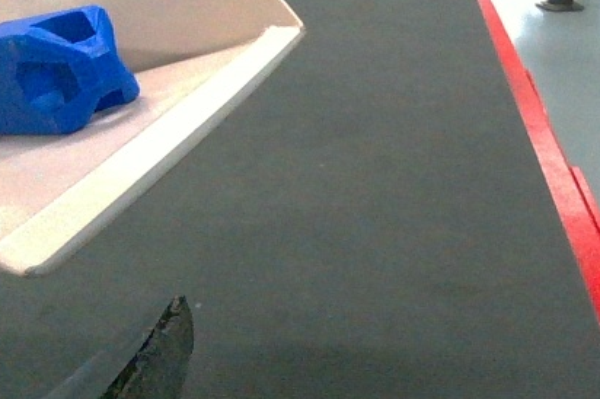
- If you want to line up with the scoop near column 33, row 74, is it a left or a right move? Reply in plain English.
- I'm going with left.
- How much more must the gripper move forward for its fingers to be level with the scoop near column 33, row 74? Reply in plain English.
- Approx. 177 mm.
